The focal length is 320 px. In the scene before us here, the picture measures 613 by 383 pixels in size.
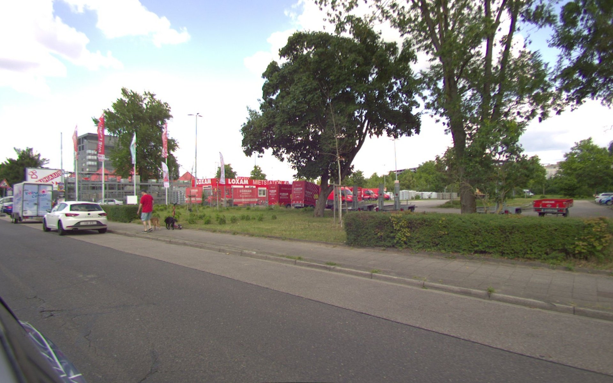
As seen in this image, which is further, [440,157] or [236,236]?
[440,157]

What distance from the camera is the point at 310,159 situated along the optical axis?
852 inches

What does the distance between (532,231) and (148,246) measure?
10.8 metres

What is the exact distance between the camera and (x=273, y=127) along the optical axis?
19.1 meters

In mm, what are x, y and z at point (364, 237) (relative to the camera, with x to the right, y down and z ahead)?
(1727, 1258, 8775)

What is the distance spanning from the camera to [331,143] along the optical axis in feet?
52.3

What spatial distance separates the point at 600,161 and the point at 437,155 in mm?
71958

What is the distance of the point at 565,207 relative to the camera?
16.0 meters

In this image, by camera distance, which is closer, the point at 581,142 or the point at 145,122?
the point at 145,122

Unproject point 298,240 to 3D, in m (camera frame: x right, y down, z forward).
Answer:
(-0.13, 1.59, 10.43)

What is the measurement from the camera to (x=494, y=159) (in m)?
10.6

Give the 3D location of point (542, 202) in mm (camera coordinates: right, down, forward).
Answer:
(12623, 632, 16664)

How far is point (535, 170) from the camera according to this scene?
9606 mm

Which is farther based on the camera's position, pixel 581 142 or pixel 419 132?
pixel 581 142

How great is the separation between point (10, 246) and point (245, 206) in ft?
81.0

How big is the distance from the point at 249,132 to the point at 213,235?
817 centimetres

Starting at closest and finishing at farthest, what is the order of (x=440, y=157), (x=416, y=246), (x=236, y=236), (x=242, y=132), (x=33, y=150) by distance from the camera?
1. (x=416, y=246)
2. (x=236, y=236)
3. (x=242, y=132)
4. (x=440, y=157)
5. (x=33, y=150)

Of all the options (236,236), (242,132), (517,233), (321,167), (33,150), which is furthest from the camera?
(33,150)

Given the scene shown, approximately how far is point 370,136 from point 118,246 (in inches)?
693

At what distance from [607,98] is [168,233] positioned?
3142 centimetres

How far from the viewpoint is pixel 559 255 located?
20.5 feet

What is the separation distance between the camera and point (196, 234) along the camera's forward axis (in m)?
13.3

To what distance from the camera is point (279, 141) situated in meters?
20.7
